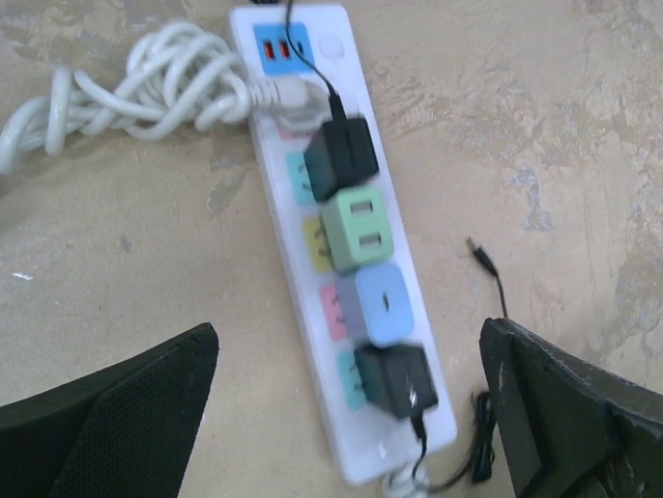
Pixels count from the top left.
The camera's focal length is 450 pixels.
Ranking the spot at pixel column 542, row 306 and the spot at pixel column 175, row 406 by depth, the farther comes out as the spot at pixel column 542, row 306.
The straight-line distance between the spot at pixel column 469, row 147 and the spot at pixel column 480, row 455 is 23.3 cm.
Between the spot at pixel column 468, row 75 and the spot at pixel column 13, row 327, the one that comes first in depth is the spot at pixel column 13, row 327.
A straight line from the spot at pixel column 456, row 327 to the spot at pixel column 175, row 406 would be 24.5 cm long.
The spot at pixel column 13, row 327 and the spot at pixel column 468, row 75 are 35.1 cm apart.
